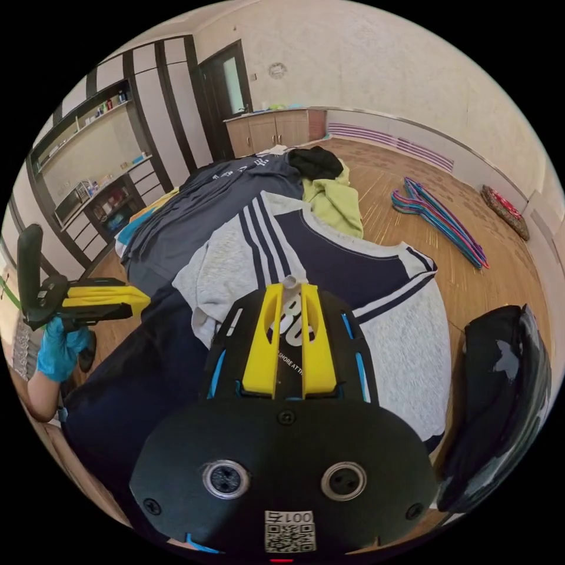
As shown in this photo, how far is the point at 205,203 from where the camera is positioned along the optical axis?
1.184ft

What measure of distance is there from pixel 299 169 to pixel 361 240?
0.24 metres

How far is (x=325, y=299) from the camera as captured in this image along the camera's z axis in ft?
0.33

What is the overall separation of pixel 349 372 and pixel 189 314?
9.09 inches

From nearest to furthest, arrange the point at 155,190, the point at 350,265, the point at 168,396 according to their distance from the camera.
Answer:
the point at 168,396 → the point at 350,265 → the point at 155,190

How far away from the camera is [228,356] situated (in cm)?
6.9

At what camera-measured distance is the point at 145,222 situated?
0.40 meters

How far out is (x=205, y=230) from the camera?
31.1 cm

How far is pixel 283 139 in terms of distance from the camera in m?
1.24

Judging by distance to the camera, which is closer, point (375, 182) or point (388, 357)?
point (388, 357)

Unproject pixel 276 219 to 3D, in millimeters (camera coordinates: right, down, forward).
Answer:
(-15, -136, 315)

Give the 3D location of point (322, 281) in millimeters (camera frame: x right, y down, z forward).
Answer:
(59, -9, 243)

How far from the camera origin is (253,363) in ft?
0.22

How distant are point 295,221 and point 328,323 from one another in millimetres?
277

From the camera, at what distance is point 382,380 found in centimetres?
16.5

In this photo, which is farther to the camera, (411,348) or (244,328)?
(411,348)

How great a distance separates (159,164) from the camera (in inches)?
61.91

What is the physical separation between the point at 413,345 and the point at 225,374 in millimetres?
246

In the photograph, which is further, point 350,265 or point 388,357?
point 350,265

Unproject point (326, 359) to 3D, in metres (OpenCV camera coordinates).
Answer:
(0.019, 0.032, 0.068)

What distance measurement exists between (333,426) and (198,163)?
318.6 centimetres

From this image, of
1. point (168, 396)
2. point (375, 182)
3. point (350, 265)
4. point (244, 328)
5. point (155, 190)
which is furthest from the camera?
point (155, 190)

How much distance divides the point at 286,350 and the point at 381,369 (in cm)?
12.5
